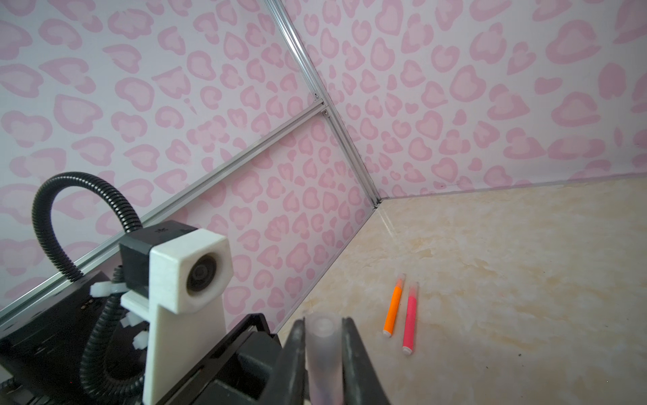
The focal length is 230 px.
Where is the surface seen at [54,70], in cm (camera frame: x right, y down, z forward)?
(-53.6, -25.0, 45.3)

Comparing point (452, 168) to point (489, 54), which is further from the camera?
point (452, 168)

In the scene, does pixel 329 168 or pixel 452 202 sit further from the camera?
pixel 329 168

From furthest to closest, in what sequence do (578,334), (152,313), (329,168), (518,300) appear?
(329,168)
(518,300)
(578,334)
(152,313)

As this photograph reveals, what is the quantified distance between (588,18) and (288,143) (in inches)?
25.73

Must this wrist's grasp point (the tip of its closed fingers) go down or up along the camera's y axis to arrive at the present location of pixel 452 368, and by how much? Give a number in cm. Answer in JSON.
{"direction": "down", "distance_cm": 16.8}

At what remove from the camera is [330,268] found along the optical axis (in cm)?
68.3

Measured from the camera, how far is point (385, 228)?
0.688 meters

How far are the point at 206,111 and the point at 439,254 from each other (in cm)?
66.6

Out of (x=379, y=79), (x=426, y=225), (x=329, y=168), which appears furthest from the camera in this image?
(x=329, y=168)

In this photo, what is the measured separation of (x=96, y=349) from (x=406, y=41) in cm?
69.1

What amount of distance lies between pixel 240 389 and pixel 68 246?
1.837 ft

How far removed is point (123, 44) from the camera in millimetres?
515

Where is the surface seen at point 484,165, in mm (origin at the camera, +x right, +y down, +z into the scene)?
(416, -92, 577)

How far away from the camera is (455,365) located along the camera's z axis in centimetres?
32.1

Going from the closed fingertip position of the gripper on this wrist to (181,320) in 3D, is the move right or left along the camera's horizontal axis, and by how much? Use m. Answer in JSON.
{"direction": "left", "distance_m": 0.074}

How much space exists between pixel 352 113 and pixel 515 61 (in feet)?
1.395

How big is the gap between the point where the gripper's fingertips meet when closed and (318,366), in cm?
1.2

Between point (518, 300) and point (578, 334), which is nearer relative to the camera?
point (578, 334)

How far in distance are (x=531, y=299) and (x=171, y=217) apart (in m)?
0.717

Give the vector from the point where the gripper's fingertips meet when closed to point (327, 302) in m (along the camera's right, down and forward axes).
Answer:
(0.017, 0.183, 0.475)

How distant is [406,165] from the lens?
73.5cm

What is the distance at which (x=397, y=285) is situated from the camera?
47.6 centimetres

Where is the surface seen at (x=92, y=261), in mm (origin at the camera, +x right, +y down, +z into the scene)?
(-455, 108, 449)

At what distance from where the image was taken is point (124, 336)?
15.6 centimetres

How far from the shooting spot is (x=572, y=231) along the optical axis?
37.6cm

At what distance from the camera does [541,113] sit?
0.451 metres
